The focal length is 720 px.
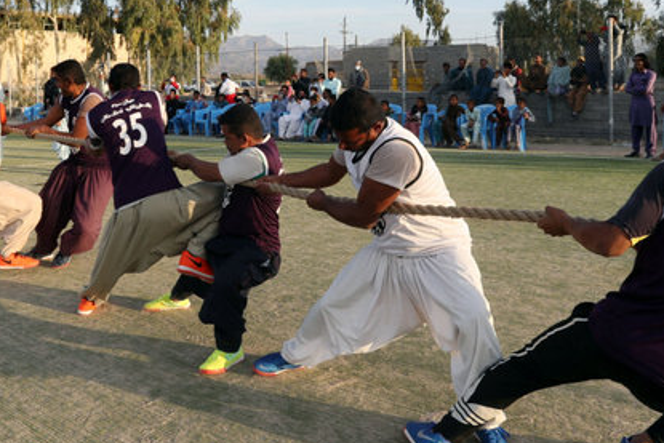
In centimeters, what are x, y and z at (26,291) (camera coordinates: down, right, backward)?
(57, -248, -568)

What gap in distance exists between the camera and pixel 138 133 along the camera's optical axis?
15.8 feet

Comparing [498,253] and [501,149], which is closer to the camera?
[498,253]

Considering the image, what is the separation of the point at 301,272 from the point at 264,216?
205 cm

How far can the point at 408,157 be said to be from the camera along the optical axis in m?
3.42

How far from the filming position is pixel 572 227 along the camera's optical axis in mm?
2970

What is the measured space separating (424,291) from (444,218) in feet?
1.29

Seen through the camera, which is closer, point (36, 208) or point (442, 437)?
point (442, 437)

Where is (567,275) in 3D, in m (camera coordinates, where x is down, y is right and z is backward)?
(0.43, 1.94, -6.33)

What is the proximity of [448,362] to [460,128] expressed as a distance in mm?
14459

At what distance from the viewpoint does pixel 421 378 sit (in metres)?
4.18

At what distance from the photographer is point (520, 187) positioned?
11172mm

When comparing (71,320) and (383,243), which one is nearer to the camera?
(383,243)

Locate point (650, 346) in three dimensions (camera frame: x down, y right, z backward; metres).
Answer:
(0.46, 1.18, -2.91)

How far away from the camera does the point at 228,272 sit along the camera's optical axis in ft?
13.6

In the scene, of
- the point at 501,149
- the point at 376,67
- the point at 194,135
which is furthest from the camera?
the point at 376,67

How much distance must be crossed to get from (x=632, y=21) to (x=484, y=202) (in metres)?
31.0

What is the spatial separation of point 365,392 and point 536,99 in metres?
17.4

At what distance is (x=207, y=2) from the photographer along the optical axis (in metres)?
34.5

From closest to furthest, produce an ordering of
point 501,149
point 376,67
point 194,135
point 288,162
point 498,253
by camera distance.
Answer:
point 498,253 < point 288,162 < point 501,149 < point 194,135 < point 376,67

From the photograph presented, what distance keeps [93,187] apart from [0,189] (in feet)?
2.66

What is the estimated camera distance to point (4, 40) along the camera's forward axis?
32.1 metres

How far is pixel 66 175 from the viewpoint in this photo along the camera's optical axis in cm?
645
